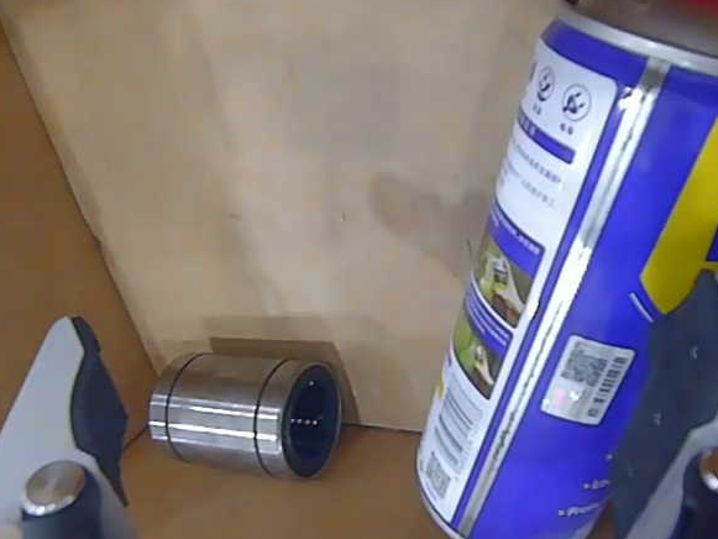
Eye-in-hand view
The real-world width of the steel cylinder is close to 1.9 inches.
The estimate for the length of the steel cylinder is 3.4 inches.
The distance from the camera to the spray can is 4.8 inches.
